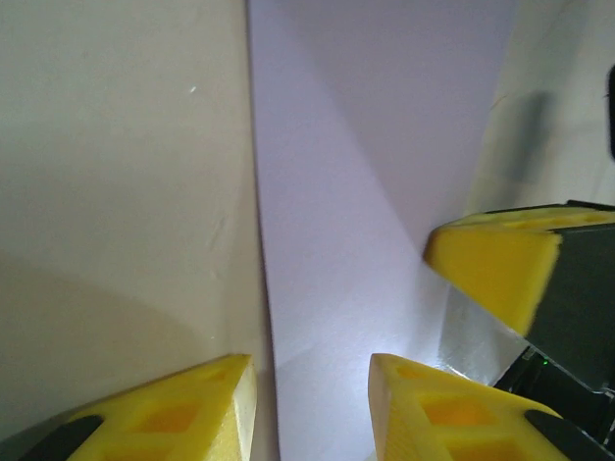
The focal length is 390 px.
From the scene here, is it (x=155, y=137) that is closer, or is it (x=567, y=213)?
(x=155, y=137)

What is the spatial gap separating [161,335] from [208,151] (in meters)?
0.037

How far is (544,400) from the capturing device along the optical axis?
353 millimetres

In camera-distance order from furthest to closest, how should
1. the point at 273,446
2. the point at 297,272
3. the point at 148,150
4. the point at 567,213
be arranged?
the point at 567,213 → the point at 273,446 → the point at 297,272 → the point at 148,150

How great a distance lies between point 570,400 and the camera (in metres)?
0.345

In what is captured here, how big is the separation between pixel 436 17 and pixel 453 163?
2.00 inches

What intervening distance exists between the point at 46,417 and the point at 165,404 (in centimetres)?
1.9

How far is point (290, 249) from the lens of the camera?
0.305ft

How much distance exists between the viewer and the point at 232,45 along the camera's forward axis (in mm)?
65

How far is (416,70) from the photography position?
10.3 cm

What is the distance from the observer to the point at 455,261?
135 mm

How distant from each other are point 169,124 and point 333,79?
0.127ft

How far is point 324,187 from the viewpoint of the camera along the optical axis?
9.3cm

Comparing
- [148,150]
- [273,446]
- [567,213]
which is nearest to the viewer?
[148,150]

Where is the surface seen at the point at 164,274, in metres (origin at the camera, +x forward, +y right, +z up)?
(0.071, -0.027, -0.008)

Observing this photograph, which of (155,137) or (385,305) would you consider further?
(385,305)

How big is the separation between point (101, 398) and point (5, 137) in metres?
0.049

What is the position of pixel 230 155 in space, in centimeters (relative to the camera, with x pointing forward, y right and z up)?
(7.2, -1.5, 1.4)

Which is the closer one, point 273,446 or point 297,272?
point 297,272

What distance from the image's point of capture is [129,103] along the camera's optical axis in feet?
0.187

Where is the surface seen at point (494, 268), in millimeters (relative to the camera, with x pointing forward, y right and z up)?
(126, 61, -12)

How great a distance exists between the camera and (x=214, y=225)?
0.247 feet

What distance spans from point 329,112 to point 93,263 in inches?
2.20
